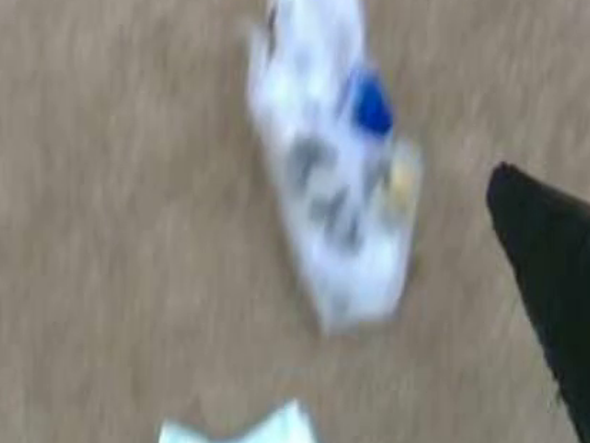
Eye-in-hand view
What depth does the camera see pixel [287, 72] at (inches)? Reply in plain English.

Estimated at 14.7 in.

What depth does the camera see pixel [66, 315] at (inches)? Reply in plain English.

Estimated at 14.7 in.

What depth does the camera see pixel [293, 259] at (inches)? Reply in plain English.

Estimated at 15.7 in.

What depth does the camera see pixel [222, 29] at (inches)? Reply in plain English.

Estimated at 16.9 in.

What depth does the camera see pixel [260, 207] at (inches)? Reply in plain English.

Estimated at 15.9 in.

